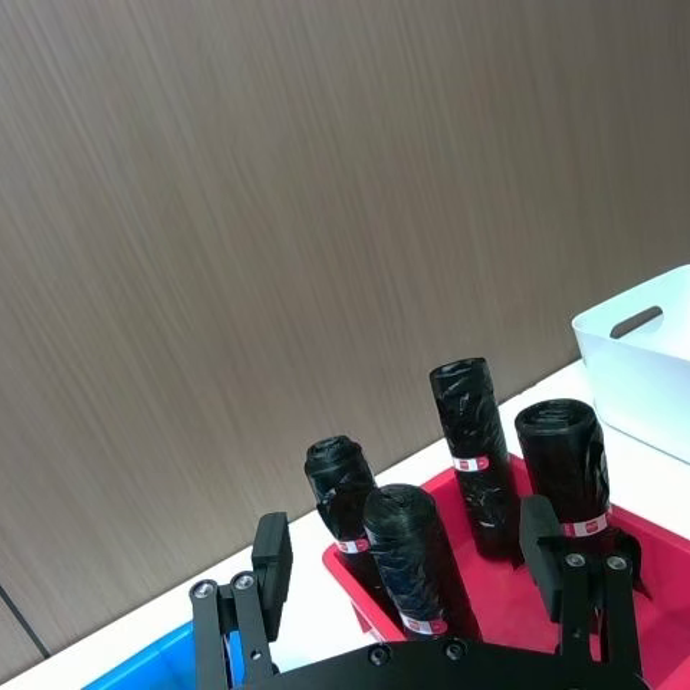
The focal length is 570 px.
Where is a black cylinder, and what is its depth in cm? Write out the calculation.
Position in the image: (410, 545)
Opposite edges: (383, 579), (453, 554)
Apparent size = sqrt((453 - 383)**2 + (579 - 554)**2) = 74 px
Physical size ~ 4.1 cm
Distance = focal length * physical size / apparent size = 570 * 4.1 / 74 = 31.6 cm
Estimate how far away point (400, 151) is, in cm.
58.3
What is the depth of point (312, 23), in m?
0.52
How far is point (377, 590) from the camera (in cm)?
40.2
